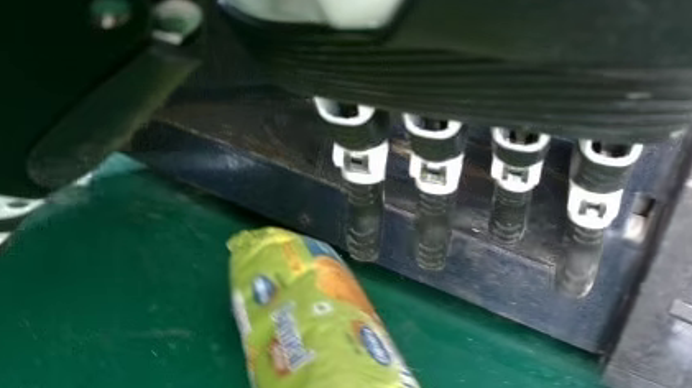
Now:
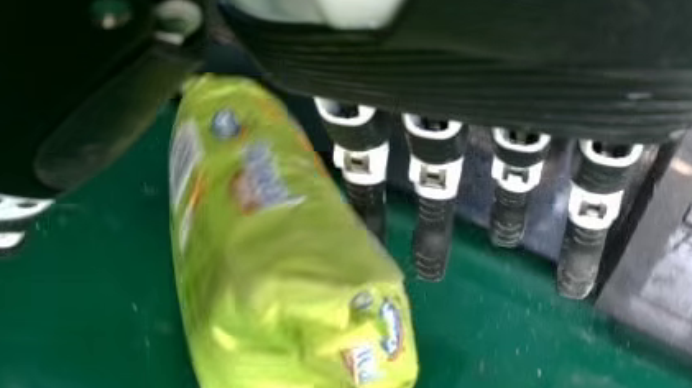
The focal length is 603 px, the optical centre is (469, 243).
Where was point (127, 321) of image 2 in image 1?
out of view
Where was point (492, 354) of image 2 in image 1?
out of view
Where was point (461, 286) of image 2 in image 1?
[492, 375]
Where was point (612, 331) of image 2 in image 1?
out of view
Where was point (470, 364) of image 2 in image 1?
out of view
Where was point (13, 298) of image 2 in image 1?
out of view
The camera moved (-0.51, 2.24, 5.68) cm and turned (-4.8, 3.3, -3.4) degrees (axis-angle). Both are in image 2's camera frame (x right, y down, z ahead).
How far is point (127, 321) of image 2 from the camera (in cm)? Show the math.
In image 1: out of view, so can't triangulate
Depth by eye ≈ 14.0 cm
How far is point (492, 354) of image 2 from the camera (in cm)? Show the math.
In image 1: out of view, so can't triangulate
Depth by eye ≈ 19.5 cm
